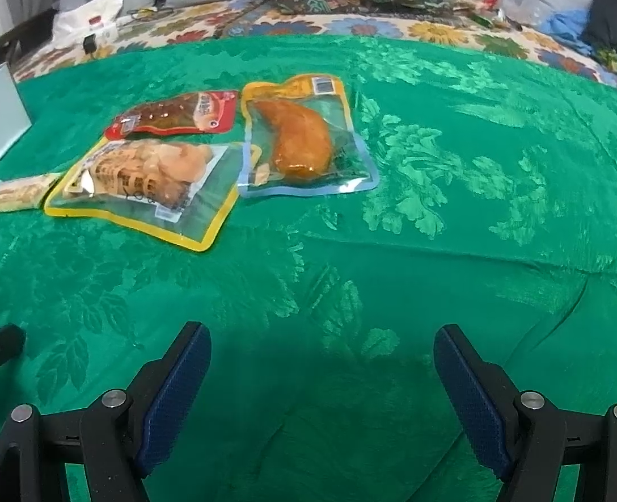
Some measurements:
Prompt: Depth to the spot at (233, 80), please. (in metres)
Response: 0.326 metres.

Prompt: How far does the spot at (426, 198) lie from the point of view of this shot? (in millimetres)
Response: 202 millimetres.

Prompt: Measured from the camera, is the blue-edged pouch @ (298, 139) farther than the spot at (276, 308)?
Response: Yes.

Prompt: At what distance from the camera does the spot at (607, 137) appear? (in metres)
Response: 0.246 metres.

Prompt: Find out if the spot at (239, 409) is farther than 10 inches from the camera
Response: No.

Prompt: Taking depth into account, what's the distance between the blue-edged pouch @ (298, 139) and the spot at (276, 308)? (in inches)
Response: 4.4 inches.

